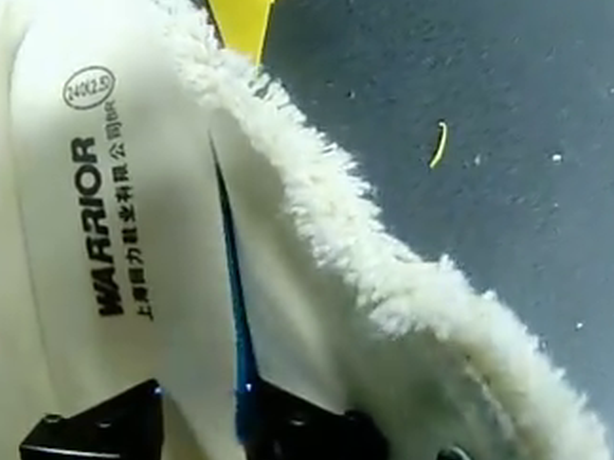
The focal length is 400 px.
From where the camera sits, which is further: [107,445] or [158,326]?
[158,326]

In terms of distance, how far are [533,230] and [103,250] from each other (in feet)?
0.390

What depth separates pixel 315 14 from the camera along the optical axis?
0.345 ft

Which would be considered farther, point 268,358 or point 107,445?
point 268,358

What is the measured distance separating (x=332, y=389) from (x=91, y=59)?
0.332 feet

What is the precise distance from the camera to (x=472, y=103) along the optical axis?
10.2cm

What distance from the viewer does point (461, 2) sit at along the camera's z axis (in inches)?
3.88

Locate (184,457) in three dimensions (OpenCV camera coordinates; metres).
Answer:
(-0.032, 0.067, 0.100)

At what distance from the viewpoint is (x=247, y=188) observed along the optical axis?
0.285ft

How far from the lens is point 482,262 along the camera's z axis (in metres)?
0.105

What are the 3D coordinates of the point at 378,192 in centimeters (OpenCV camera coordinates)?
(2.0, -1.0, 10.8)

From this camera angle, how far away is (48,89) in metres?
0.087

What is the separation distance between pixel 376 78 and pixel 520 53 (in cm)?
4.6

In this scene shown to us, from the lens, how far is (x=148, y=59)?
84 millimetres

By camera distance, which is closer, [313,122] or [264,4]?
[264,4]

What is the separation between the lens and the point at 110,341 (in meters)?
0.100

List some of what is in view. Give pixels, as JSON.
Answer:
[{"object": "insole", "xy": [124, 212]}]
